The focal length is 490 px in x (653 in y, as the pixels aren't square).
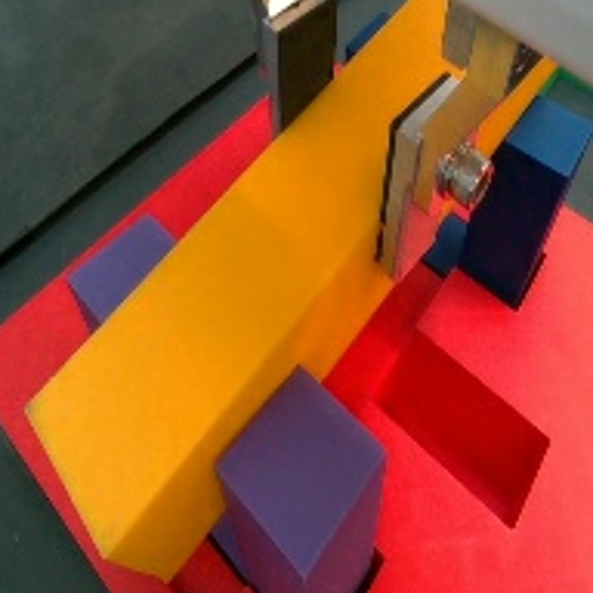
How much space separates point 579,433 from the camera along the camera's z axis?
0.180m

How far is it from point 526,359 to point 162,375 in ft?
0.494

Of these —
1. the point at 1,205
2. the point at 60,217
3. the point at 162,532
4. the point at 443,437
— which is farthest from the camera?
the point at 60,217

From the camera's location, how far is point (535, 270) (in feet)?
0.719

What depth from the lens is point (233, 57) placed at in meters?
0.384

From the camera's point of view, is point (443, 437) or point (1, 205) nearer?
point (443, 437)

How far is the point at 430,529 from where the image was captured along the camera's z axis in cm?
16.5

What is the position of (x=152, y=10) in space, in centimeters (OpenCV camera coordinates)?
(-10.3, -15.4, 34.9)

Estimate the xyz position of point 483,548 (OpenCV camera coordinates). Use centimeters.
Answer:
(6.4, 6.4, 16.1)

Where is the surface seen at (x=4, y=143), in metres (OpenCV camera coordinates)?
(-0.176, -0.070, 0.298)

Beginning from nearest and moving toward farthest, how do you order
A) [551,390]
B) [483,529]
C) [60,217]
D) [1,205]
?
[483,529]
[551,390]
[1,205]
[60,217]

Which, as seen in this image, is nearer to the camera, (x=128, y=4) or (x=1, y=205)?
(x=1, y=205)

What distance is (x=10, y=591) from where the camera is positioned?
21.0 cm

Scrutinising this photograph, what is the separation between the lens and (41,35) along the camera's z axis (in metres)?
0.310

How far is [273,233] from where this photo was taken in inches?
4.99

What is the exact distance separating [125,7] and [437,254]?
253 millimetres

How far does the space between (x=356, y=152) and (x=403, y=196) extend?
0.026 metres

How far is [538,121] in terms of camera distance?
17.8 cm

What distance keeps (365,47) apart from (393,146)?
2.05 inches

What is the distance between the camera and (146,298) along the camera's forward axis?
0.124 meters

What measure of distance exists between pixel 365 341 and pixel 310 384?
0.094 meters

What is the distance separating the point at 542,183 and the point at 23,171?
0.291 metres

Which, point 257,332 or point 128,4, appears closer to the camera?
point 257,332
